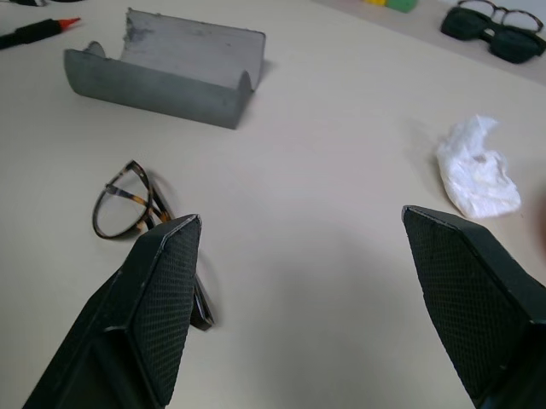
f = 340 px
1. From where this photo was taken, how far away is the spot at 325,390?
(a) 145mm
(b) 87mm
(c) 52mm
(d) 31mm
a
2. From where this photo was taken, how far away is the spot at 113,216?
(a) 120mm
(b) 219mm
b
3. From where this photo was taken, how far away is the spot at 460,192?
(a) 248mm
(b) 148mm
a
